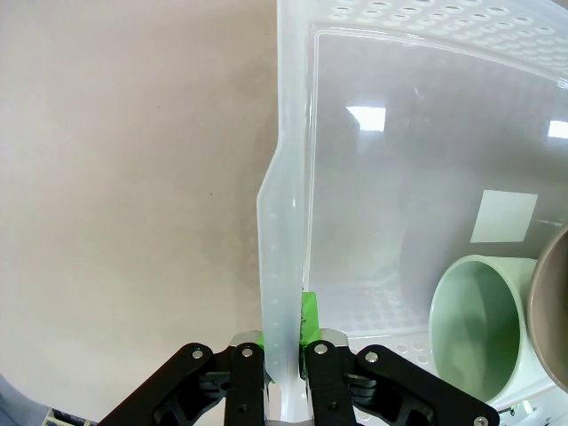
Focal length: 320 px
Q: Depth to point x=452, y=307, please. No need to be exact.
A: I'd say 19 centimeters.
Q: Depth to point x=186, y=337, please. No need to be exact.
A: I'd say 22 centimeters.
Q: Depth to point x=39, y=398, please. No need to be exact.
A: I'd say 30 centimeters.
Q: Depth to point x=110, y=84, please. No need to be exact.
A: I'd say 14 centimeters.
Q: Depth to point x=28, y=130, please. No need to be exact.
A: I'd say 15 centimeters.
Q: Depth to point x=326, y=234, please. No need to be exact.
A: I'd say 18 centimeters.
